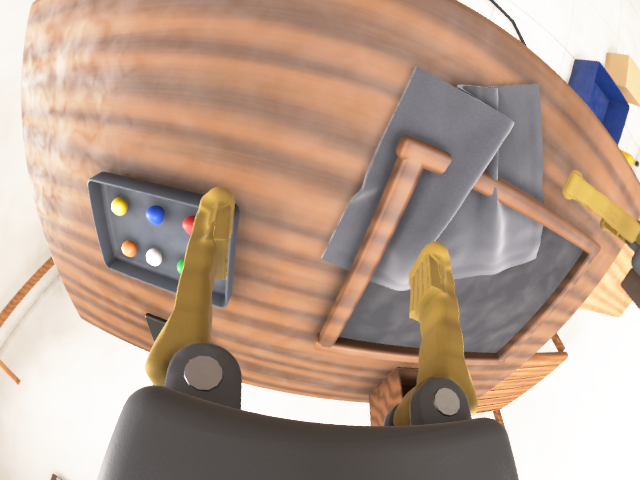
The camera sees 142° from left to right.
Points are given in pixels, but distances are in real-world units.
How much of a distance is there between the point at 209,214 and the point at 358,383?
0.479 meters

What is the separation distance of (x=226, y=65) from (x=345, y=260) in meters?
0.231

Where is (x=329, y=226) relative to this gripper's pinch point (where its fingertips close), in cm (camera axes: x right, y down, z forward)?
(0.5, -1.2, 13.1)

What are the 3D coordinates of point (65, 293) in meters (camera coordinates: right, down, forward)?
(-2.129, 0.447, 1.383)

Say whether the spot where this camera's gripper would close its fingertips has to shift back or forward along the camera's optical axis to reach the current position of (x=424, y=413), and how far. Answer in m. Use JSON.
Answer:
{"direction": "back", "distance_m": 0.083}

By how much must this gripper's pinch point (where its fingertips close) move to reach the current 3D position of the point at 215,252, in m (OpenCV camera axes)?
(-0.045, 0.007, -0.043)

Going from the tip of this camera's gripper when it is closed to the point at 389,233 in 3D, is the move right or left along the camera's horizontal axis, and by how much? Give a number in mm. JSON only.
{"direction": "right", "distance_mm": 60}

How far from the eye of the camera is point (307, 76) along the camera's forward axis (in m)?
0.188

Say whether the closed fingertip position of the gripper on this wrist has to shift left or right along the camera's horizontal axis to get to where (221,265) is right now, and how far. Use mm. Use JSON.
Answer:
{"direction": "left", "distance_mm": 45}

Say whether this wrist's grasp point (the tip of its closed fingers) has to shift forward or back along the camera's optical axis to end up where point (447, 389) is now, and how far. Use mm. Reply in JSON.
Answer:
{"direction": "back", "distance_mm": 76}

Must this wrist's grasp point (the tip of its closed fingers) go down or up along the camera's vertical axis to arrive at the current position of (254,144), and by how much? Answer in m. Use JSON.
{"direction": "up", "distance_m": 0.086}

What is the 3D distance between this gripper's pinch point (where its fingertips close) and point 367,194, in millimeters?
117

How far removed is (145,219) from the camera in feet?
0.872

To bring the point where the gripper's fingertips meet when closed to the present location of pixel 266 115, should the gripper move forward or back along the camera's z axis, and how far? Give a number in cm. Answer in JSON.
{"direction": "forward", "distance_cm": 7.2}

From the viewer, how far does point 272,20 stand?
159mm

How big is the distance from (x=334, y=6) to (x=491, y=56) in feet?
0.486

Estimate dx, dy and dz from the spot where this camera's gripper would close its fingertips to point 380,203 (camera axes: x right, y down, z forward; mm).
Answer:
(51, -32, 98)

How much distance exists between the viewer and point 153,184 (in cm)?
23.5

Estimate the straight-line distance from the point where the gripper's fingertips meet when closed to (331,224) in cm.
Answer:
13.1

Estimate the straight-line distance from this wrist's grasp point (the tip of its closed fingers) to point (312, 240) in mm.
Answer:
142
